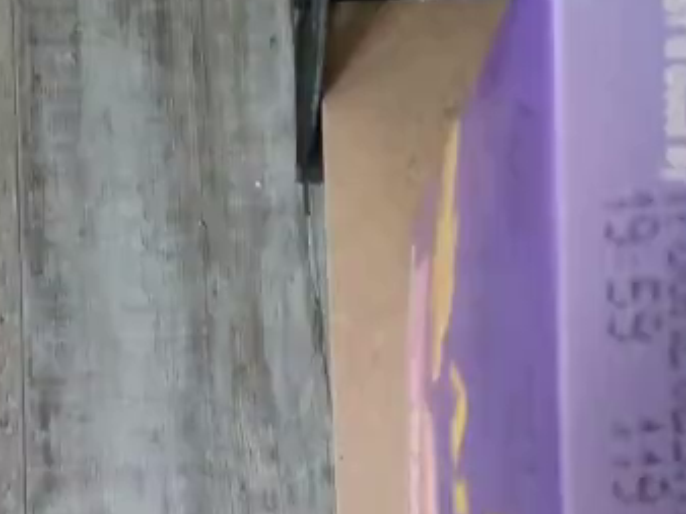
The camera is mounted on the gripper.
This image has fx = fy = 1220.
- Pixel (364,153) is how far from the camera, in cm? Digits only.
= 30.1
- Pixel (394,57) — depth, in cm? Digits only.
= 30.3
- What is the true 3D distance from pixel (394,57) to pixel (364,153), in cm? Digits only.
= 2.5
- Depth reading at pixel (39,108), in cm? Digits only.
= 37.5
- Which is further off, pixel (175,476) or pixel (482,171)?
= pixel (175,476)
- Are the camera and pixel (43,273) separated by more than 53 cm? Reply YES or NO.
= NO.
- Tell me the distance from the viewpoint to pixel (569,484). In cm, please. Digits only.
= 9.6
